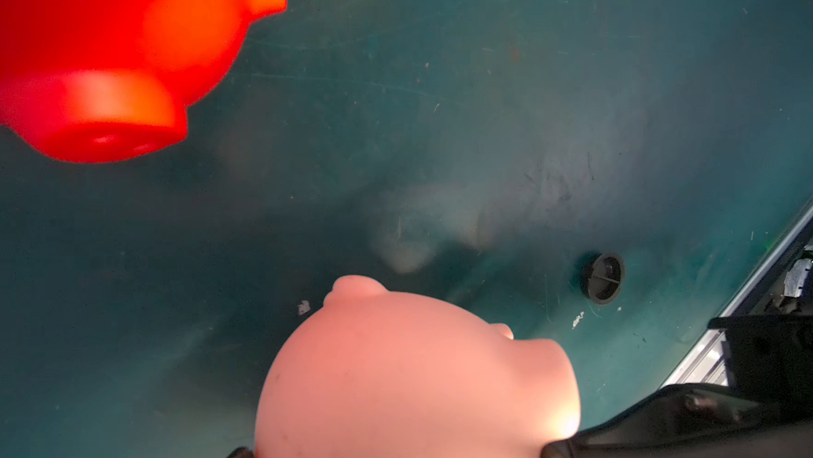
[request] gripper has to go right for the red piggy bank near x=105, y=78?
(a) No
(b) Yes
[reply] (a)
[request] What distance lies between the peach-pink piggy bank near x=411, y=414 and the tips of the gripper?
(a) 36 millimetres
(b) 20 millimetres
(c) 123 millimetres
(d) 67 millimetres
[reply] (b)
